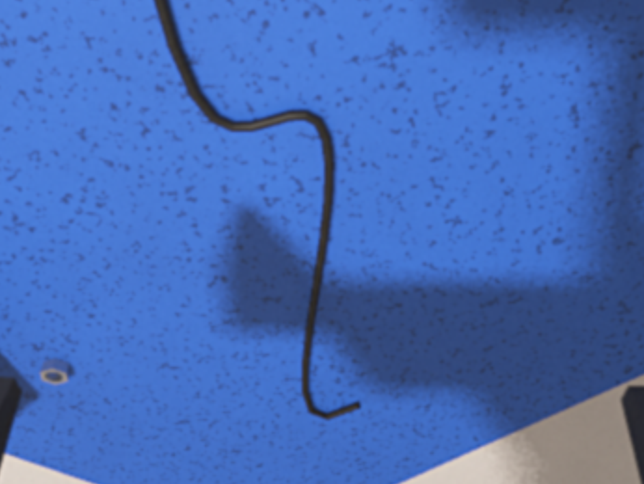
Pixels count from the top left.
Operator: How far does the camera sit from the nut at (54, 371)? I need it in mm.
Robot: Around 270 mm.
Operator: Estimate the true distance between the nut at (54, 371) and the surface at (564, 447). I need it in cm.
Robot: About 23.7 cm, straight-line.
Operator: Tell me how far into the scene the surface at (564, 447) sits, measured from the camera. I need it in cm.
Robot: Close to 34.0 cm.
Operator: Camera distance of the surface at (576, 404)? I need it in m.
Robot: Maybe 0.310 m.
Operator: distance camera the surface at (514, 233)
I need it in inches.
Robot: I'd say 9.0 in.
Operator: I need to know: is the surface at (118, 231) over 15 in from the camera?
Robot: no
